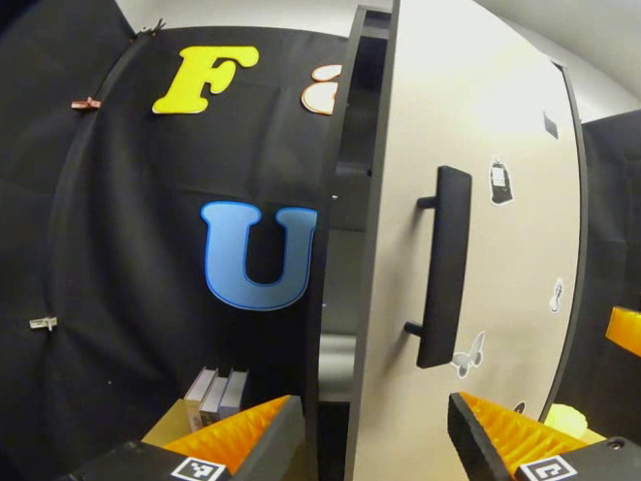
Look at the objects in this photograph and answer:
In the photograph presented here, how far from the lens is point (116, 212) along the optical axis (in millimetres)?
742

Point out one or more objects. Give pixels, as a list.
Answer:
- cabinet door (472, 219)

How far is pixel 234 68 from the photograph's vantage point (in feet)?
2.73

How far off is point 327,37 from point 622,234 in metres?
1.50

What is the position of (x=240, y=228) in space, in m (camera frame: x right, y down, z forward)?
(-0.211, -0.037, 0.799)

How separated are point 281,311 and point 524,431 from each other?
0.75 metres

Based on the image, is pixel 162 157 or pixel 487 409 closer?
pixel 487 409

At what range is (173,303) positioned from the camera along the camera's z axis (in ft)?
2.50

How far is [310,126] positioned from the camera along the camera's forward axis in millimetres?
857

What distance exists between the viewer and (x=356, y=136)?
653 millimetres

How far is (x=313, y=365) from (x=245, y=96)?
854 millimetres

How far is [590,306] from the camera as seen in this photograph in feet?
3.02

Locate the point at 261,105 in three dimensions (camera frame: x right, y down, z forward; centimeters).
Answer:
(-19.2, -45.6, 84.0)

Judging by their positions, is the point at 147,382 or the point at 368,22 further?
the point at 147,382

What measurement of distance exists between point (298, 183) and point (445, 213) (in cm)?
64.6

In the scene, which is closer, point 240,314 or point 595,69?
point 240,314

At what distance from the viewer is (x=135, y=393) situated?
737mm

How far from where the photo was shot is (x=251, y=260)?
797mm
